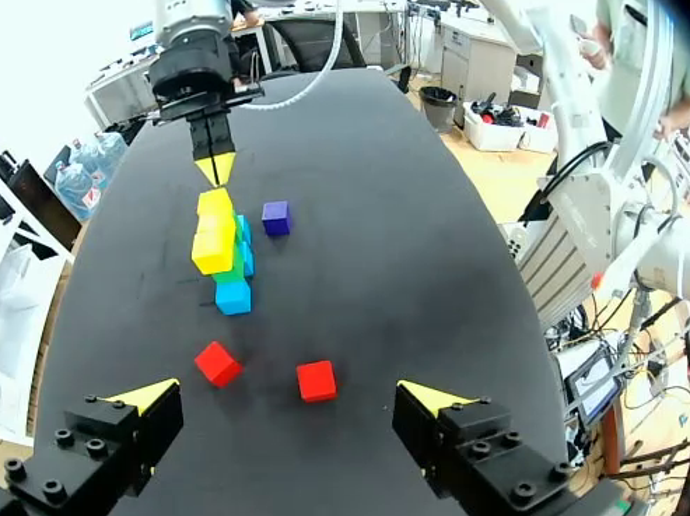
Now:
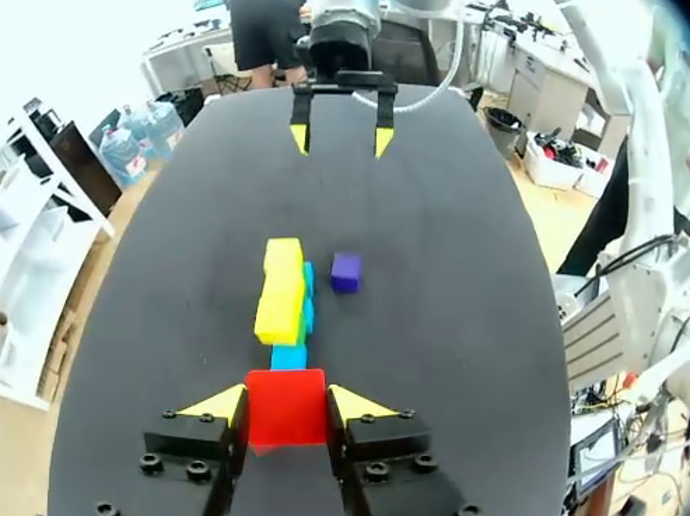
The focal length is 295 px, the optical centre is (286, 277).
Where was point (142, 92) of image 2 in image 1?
[89, 127]
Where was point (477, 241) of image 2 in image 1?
[400, 176]
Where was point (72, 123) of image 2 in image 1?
[26, 163]
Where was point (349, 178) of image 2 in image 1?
[276, 150]
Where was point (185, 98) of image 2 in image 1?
[130, 126]
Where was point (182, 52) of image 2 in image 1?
[123, 82]
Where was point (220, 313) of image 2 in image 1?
[172, 277]
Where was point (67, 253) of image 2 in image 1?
[37, 290]
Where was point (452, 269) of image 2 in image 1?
[378, 201]
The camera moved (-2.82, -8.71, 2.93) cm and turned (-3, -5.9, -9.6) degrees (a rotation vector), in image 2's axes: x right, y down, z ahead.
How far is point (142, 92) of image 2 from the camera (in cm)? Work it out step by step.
Match in image 1: (89, 127)
Lens distortion: too large to triangulate
Depth ~ 221.7 cm
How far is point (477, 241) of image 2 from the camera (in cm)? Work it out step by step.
Match in image 1: (400, 176)
Lens distortion: too large to triangulate
Depth ~ 33.9 cm
